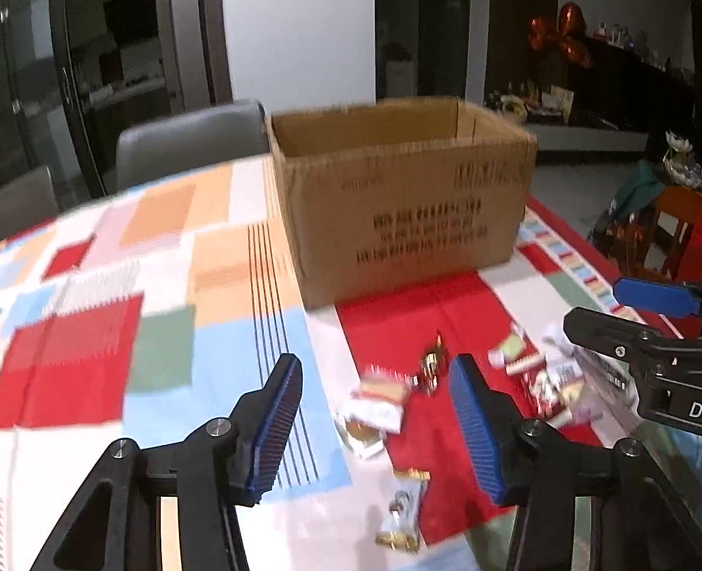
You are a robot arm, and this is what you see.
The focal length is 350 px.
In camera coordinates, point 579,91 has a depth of 206.0cm.
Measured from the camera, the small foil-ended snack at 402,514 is 18.3cm away.
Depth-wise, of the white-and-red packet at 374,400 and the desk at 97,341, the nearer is the white-and-red packet.
